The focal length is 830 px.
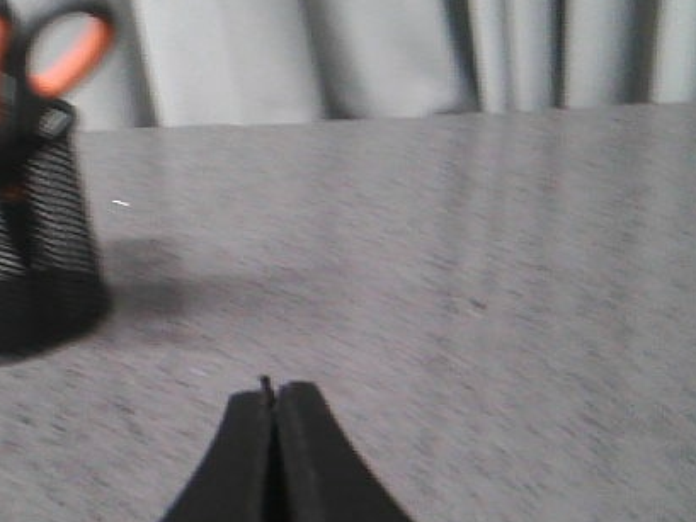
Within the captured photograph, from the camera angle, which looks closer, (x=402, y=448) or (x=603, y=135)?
(x=402, y=448)

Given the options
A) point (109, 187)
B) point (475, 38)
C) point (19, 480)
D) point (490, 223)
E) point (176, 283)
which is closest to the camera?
point (19, 480)

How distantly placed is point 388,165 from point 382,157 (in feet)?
0.054

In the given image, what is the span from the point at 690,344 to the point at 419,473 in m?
0.126

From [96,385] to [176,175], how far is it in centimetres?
22.2

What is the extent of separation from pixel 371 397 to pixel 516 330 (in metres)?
0.072

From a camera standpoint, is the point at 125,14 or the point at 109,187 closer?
the point at 109,187

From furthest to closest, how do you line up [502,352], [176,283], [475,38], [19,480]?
1. [475,38]
2. [176,283]
3. [502,352]
4. [19,480]

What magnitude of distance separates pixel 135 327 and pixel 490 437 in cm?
17.0

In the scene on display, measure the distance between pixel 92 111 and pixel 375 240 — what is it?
320 millimetres

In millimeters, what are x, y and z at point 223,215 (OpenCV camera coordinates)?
(-72, -27, 480)

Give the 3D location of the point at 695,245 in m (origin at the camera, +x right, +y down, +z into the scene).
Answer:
(0.160, -0.008, 0.404)

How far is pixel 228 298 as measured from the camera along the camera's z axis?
0.395 m

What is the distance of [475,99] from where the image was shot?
0.639m

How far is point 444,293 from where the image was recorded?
384 mm

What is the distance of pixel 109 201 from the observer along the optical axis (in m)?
0.510

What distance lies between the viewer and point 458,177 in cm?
49.6

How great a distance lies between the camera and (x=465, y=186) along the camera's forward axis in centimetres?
48.6

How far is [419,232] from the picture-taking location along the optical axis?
439 mm

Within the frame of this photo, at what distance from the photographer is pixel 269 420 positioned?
0.100 m

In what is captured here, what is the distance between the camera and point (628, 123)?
0.546 metres

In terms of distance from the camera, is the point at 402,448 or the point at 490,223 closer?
the point at 402,448

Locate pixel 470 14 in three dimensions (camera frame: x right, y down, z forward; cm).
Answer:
(8.9, -17.9, 60.9)
